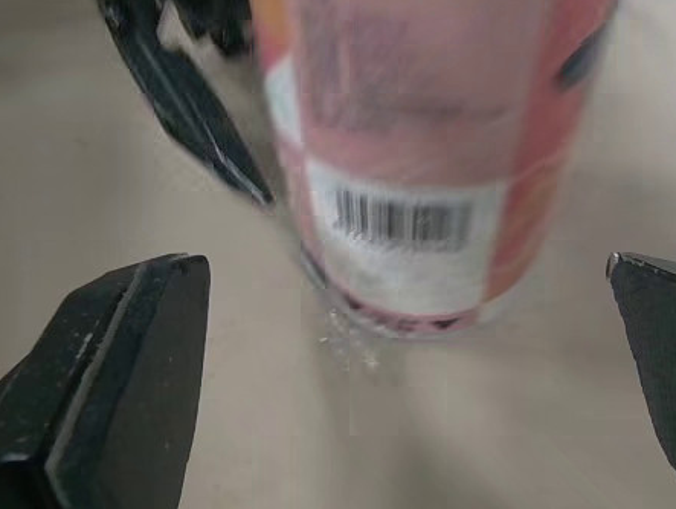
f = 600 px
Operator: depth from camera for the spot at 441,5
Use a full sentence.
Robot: From where the picture was taken, the spot at 441,5 is about 7.4 cm away.
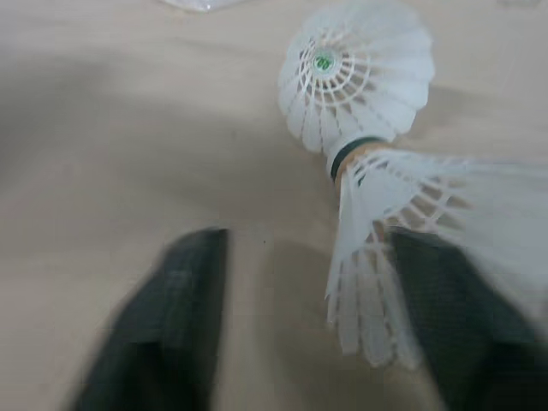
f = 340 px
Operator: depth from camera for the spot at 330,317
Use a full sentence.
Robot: From where the picture was taken, the spot at 330,317 is about 10.3 cm away.
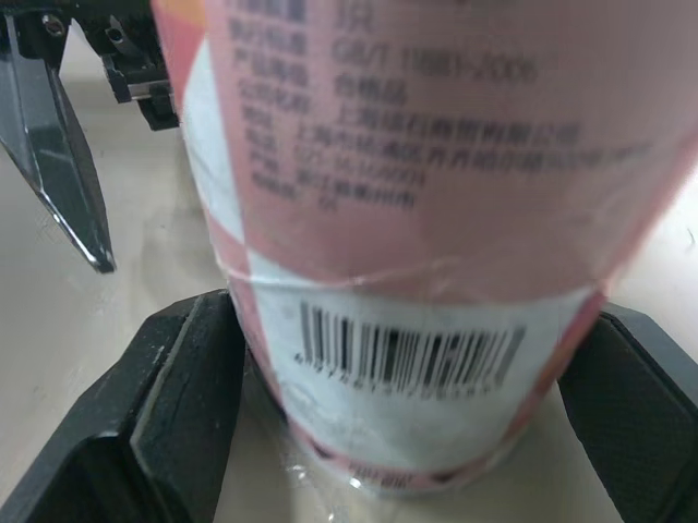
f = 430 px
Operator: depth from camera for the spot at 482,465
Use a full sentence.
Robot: From where the picture was taken, the spot at 482,465 is about 7.6 cm away.
